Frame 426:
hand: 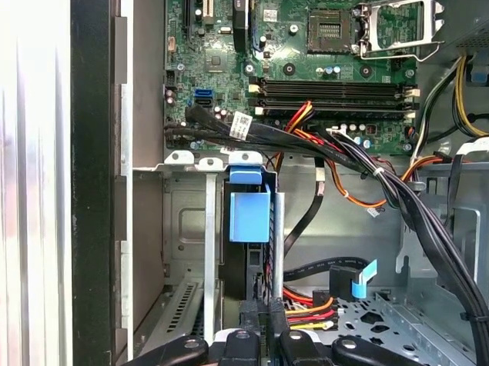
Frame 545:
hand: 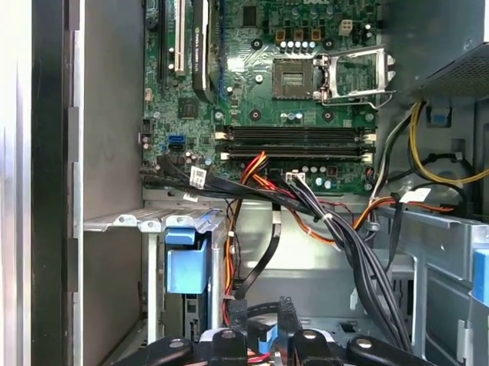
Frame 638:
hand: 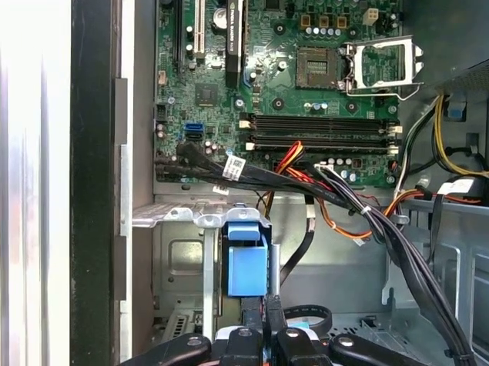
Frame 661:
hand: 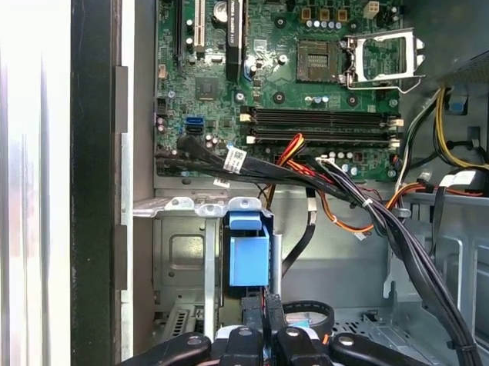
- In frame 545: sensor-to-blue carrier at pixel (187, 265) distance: 7.2 inches
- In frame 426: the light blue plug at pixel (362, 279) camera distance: 5.5 inches
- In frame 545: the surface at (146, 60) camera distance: 12.9 inches
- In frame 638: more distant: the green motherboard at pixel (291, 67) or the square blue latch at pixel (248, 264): The green motherboard
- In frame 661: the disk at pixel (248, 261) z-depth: 6.4 inches
